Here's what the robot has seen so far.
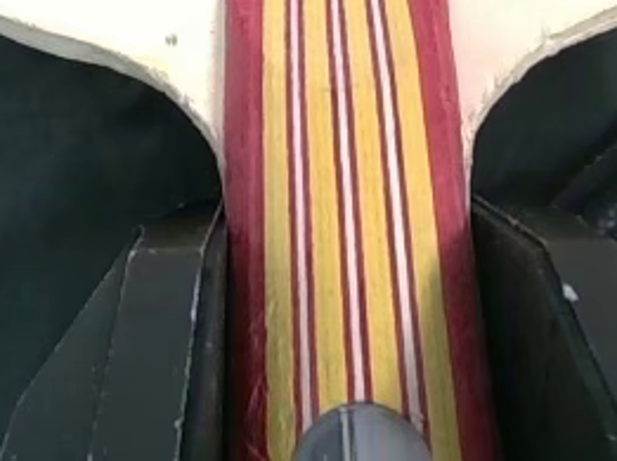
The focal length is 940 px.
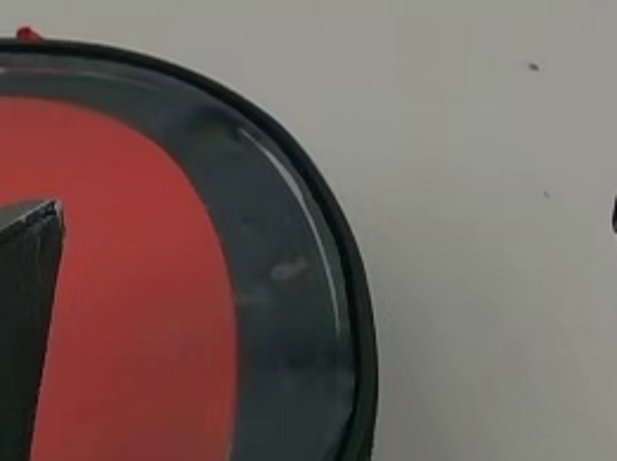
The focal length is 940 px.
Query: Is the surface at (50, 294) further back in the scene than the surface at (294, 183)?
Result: No.
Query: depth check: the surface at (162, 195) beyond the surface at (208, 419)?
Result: Yes.
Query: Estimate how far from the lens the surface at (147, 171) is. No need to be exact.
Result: Approximately 0.19 meters.
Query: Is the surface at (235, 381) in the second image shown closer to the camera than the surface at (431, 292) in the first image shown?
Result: No.
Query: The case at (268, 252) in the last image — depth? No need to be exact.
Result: Approximately 0.17 meters.
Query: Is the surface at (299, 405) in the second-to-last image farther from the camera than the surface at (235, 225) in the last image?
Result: No.
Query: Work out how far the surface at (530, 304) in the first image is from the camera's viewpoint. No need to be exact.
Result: Approximately 0.08 meters.
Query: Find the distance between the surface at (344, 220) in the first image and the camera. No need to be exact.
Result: Approximately 0.09 meters.
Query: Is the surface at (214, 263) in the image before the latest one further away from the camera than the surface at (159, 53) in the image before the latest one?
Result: No.
